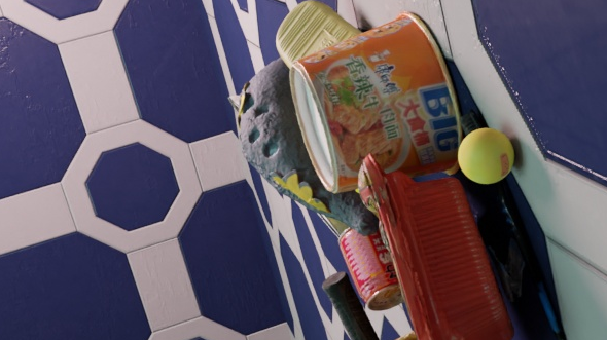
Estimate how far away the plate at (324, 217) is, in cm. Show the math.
Opposite edges: (228, 98), (340, 236)
Real span ≈ 23.3 cm
Span in pixels = sqrt((340 - 228)^2 + (236 - 98)^2) = 178 px
Focal length ≈ 940 px
Distance = focal length * real span / span in pixels = 940 * 23.3 / 178 = 123.0 cm
